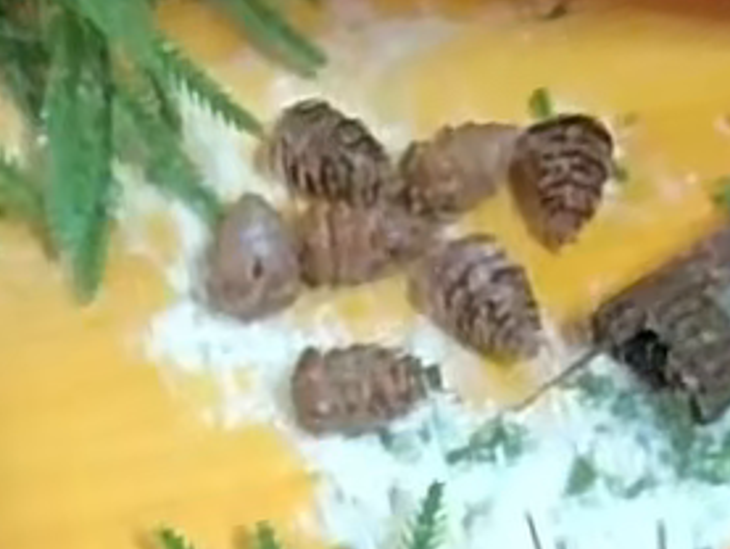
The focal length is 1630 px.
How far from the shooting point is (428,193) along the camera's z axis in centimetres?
43.1

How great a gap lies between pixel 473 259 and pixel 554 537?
0.239ft

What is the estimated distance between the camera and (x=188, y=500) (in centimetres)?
39.7

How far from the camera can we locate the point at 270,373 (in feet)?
1.362

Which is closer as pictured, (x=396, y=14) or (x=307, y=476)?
(x=307, y=476)

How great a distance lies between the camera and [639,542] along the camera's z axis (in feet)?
1.263

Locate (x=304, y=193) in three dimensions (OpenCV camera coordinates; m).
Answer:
(-0.016, -0.021, 0.438)

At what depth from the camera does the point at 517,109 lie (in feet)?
1.526

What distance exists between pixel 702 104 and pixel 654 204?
1.60 inches

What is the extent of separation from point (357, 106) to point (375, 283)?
59mm

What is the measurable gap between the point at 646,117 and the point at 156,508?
0.178m

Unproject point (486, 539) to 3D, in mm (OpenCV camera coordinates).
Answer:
(29, 64, 390)

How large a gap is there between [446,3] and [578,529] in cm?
17.1

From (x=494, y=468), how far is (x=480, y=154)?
0.087 metres

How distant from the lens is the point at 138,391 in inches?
16.24

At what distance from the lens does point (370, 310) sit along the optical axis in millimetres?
428

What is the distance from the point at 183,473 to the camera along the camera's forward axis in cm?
40.0

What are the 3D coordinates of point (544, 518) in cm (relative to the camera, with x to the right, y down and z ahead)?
(4.4, 5.9, 39.1)

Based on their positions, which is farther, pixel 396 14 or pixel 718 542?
pixel 396 14

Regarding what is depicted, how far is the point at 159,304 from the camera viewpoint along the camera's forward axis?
42.8 cm
